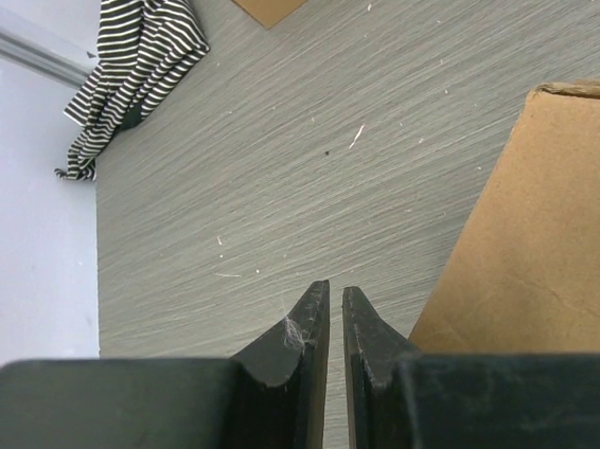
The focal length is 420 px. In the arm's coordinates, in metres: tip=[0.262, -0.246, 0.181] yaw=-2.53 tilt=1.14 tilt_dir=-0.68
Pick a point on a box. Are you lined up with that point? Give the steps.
Box: pixel (562, 264)
Where the gripper would land if it went straight down: (460, 305)
Error right in the image ≈ 0.074 m
Error up in the image ≈ 0.004 m
Image right, in the arm's axes = (cos(yaw), sin(yaw)) = (cos(-2.53), sin(-2.53)) = (-0.819, -0.574)
Image up, in the arm's axes = (-sin(yaw), cos(yaw)) = (0.574, -0.819)
Move = error right * image right + error up * image up = 0.074 * (-0.819, -0.574) + 0.004 * (0.574, -0.819) = (-0.058, -0.046) m
New position = tip + move = (0.262, -0.246) + (-0.058, -0.046) = (0.204, -0.292) m
Distance to move = sqrt((-0.058)^2 + (-0.046)^2) = 0.074 m
Lined up (within 0.02 m)? 0.074 >= 0.02, so no
